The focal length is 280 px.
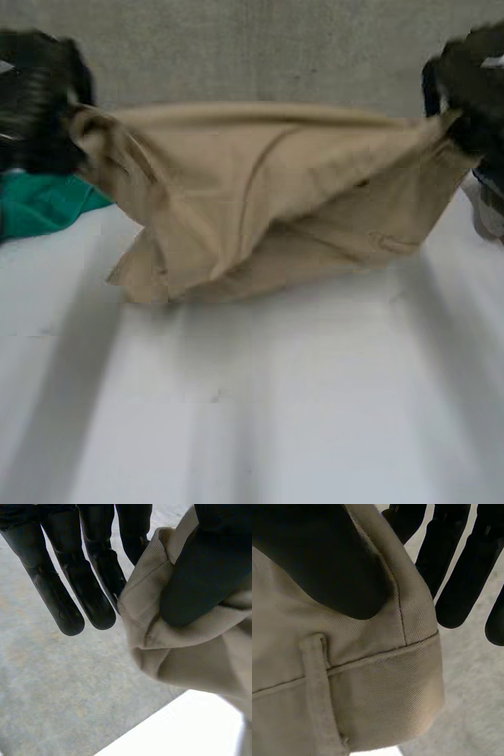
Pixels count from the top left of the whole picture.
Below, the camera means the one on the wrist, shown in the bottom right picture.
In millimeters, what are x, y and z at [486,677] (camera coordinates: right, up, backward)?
(234, -102, -586)

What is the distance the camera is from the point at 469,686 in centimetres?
60.2

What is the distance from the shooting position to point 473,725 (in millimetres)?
587

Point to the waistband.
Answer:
(365, 681)

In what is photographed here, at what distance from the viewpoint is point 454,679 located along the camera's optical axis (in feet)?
2.04

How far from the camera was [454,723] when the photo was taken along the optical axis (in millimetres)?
608

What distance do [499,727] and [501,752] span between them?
5.1 cm

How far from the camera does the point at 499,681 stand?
1.874 ft

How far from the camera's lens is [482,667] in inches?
23.32

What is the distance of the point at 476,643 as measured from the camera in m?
0.60

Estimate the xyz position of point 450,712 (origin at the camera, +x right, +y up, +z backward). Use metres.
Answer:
(0.162, -0.185, -0.616)

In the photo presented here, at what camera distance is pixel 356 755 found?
52.7 centimetres
